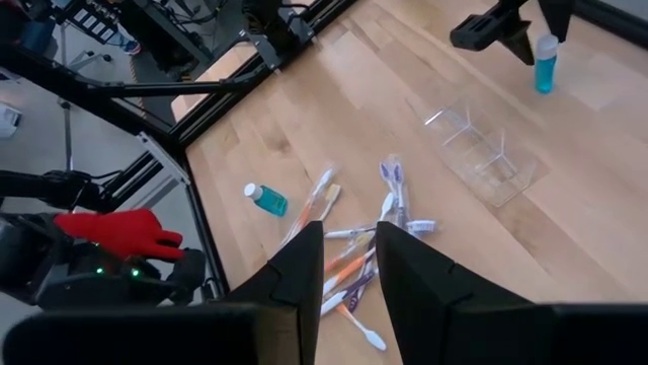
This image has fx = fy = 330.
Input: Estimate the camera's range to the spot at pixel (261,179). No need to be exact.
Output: Around 65 cm.
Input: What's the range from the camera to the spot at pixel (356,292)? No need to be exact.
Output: Depth: 48 cm.
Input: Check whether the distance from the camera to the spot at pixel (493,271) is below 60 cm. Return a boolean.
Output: True
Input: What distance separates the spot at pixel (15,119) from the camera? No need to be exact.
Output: Maybe 361 cm.
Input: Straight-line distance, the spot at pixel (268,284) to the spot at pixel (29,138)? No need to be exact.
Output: approx 453 cm
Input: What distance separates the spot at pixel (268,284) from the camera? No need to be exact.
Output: Around 6 cm.
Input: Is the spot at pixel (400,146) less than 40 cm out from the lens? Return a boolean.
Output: False
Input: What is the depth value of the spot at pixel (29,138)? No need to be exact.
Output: Roughly 339 cm from the viewpoint.
